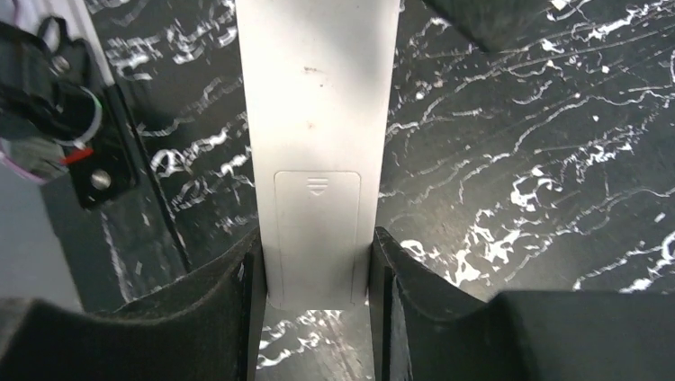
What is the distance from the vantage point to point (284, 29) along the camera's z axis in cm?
8.5

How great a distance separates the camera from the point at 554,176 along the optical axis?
1.164 feet

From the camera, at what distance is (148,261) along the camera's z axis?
0.404 metres

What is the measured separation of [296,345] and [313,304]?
260 mm

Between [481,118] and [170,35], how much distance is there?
349mm

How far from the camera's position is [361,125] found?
0.098 m

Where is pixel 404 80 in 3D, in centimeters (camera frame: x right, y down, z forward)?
(6.7, -11.0, 38.8)

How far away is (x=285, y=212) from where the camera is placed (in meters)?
0.115

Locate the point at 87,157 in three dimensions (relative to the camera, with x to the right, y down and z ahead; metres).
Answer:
(-0.275, -0.036, 0.427)

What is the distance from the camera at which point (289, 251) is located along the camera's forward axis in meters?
0.122

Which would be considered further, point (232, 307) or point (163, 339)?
point (232, 307)

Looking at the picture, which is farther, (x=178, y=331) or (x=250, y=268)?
(x=250, y=268)

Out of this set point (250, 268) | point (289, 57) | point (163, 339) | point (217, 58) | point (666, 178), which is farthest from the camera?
point (217, 58)

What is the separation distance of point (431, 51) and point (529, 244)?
0.208 m

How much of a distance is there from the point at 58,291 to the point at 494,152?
0.471 metres

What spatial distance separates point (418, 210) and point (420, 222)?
0.011 meters

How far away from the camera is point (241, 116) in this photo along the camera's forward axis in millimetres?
410

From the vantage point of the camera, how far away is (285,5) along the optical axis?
8.3cm

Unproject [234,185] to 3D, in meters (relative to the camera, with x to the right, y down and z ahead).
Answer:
(-0.105, -0.005, 0.401)

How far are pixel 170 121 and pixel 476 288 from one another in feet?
1.163

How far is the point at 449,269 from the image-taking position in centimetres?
35.8

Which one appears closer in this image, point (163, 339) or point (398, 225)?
point (163, 339)

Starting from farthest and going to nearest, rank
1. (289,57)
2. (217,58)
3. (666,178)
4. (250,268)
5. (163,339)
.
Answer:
(217,58)
(666,178)
(250,268)
(289,57)
(163,339)
